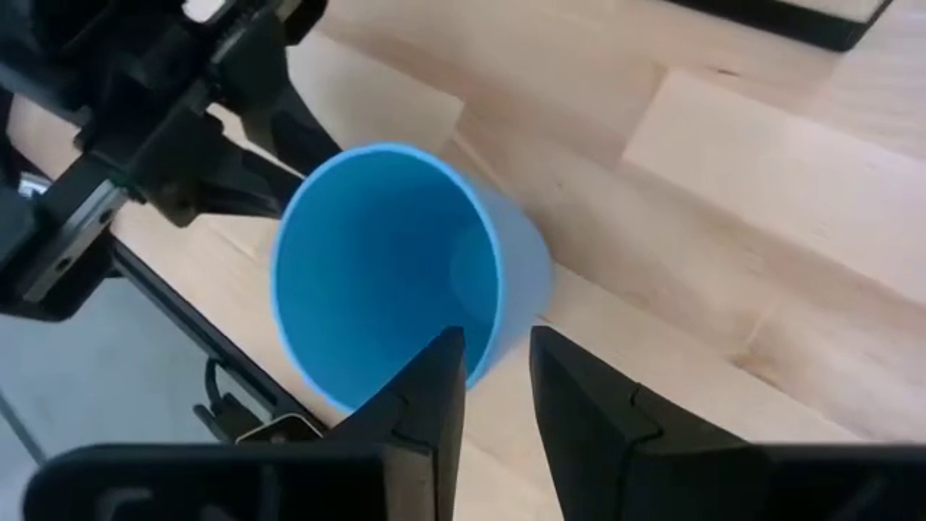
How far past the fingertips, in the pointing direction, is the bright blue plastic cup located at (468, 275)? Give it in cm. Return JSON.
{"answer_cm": 10.8}
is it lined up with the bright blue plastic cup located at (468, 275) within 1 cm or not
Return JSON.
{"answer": false}
